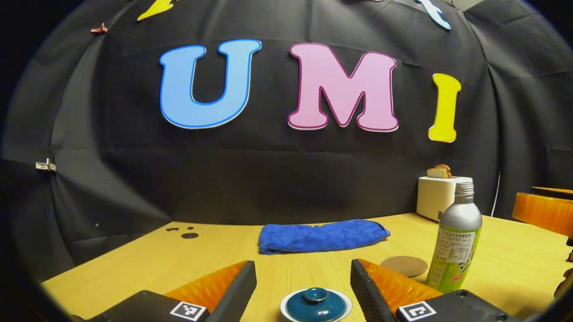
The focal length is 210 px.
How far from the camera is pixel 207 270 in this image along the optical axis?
1.039 feet

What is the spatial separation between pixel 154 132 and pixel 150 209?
0.985ft

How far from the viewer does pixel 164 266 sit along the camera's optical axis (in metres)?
0.300

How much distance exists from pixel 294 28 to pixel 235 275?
28.74 inches

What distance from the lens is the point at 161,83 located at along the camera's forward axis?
50.9 centimetres

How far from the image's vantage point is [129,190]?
1.791 feet

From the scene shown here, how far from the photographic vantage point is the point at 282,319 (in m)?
0.182

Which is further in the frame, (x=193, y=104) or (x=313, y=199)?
(x=313, y=199)

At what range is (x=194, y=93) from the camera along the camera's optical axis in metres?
0.530

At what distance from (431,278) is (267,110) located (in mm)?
573

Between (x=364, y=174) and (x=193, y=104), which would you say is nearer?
(x=193, y=104)

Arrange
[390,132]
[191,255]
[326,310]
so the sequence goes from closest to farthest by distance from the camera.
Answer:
[326,310] < [191,255] < [390,132]

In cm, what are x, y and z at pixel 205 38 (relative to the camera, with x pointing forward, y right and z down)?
(51.7, -27.2, -45.5)

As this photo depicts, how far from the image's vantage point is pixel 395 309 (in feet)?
0.197

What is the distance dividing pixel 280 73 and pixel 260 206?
0.459m

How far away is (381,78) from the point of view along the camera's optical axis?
22.51 inches

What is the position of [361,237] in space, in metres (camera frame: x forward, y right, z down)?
(0.444, 0.182, 0.212)

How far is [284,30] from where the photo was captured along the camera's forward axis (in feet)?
1.780

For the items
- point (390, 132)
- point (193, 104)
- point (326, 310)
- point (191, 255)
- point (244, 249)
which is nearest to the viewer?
point (326, 310)

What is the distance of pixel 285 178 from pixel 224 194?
0.197 meters

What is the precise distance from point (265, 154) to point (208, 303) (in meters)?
0.523

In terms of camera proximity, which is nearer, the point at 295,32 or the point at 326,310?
the point at 326,310

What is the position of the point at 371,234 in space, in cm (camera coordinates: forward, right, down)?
(44.9, 21.0, 21.0)
